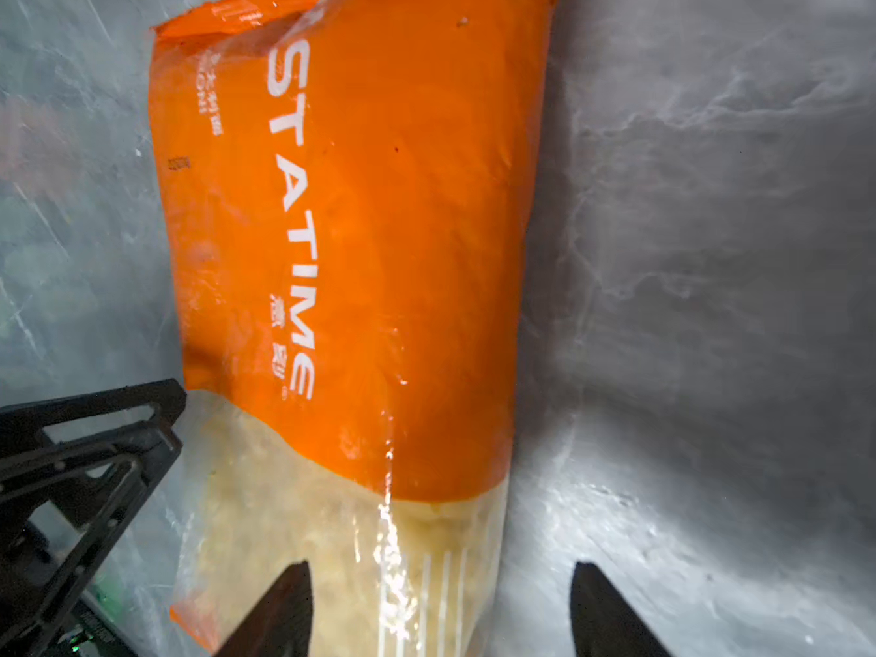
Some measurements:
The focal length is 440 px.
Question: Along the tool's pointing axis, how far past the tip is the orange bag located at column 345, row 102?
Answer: About 2.5 in.

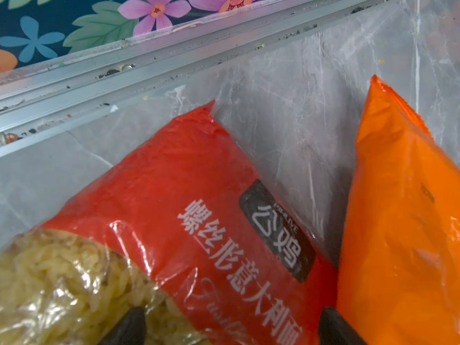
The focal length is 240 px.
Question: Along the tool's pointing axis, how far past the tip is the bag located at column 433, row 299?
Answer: About 0.7 in.

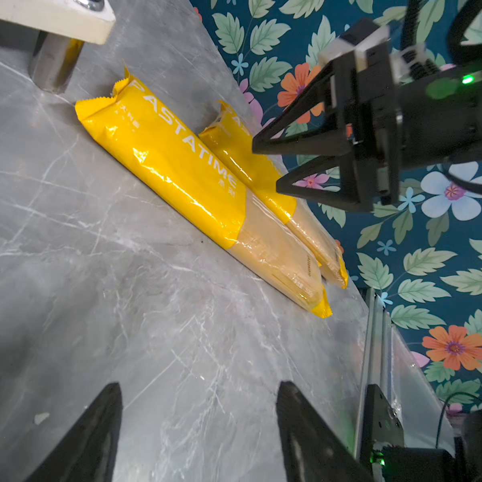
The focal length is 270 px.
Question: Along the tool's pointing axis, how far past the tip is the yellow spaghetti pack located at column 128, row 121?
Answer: About 6.2 in.

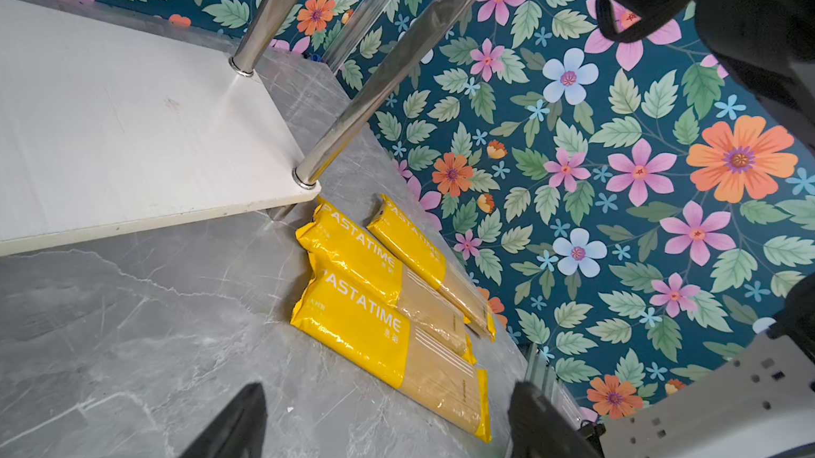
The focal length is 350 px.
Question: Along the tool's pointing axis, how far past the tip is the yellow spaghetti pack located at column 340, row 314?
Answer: About 9.2 in.

